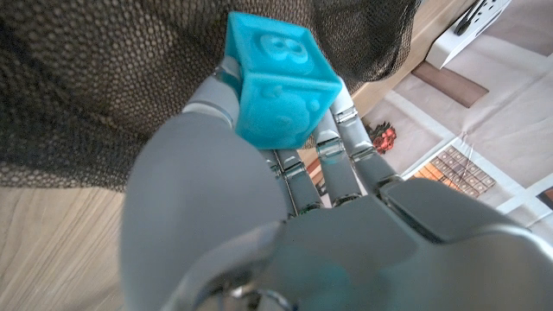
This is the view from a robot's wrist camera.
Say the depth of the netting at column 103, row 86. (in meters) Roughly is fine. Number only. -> 0.13
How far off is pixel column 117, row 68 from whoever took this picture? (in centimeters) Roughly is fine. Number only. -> 13
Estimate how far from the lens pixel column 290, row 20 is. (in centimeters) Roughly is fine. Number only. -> 17
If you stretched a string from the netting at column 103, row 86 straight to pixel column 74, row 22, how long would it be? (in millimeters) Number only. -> 35
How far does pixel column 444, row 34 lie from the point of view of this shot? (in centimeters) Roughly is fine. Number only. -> 44
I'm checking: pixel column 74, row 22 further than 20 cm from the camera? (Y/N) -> N.
